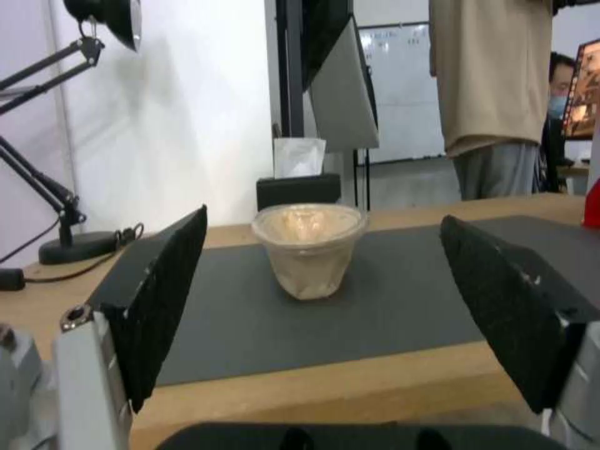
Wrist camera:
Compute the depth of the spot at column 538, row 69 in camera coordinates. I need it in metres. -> The depth is 1.053 metres.
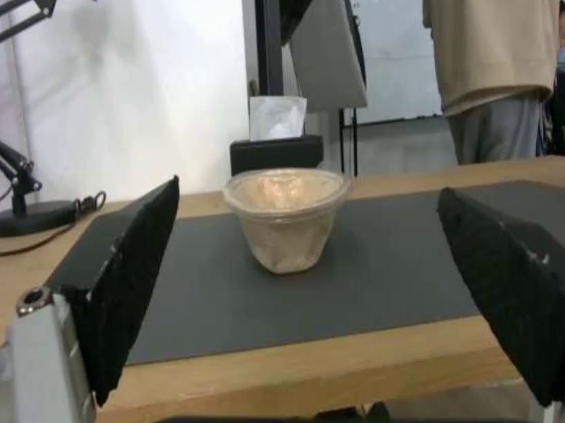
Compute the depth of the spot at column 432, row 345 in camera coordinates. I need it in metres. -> The depth is 0.264 metres.
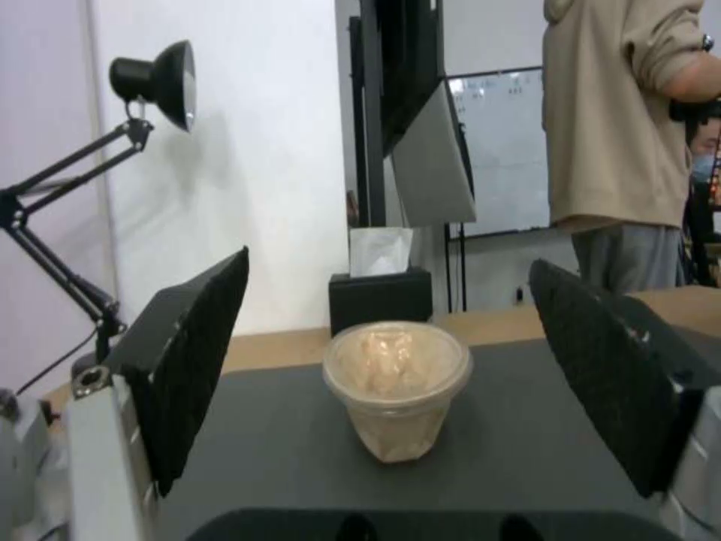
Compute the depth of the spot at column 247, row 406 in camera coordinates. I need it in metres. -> The depth is 0.496 metres.
